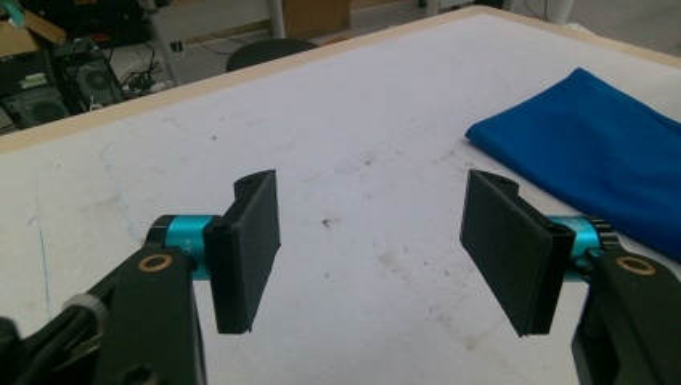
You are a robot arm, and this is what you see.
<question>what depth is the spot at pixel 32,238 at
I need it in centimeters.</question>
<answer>I'd say 24.5 cm.</answer>
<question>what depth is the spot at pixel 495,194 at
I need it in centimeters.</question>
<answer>I'd say 9.4 cm.</answer>
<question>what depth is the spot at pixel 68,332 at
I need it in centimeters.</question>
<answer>I'd say 6.1 cm.</answer>
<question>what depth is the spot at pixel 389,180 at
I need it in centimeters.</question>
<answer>I'd say 28.4 cm.</answer>
